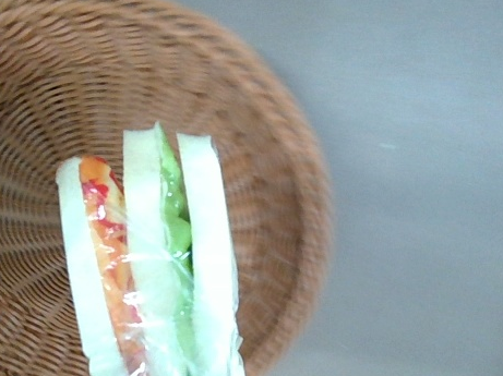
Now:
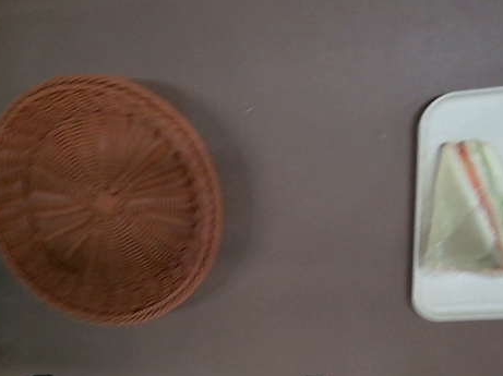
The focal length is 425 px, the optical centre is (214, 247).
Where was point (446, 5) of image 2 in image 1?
out of view
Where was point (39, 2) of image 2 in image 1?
out of view
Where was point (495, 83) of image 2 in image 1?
out of view
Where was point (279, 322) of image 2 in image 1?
out of view
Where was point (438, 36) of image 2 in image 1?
out of view
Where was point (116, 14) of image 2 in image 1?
out of view
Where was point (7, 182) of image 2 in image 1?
out of view
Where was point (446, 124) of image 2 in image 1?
out of view
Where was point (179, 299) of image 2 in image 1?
out of view
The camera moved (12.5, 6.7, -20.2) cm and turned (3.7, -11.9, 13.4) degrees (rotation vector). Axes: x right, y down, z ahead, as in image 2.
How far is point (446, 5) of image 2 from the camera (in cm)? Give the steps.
Same point in image 1: out of view, so can't triangulate
Estimated depth ≈ 41.8 cm
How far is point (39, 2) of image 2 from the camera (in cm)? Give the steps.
Same point in image 1: out of view, so can't triangulate
Estimated depth ≈ 46.8 cm
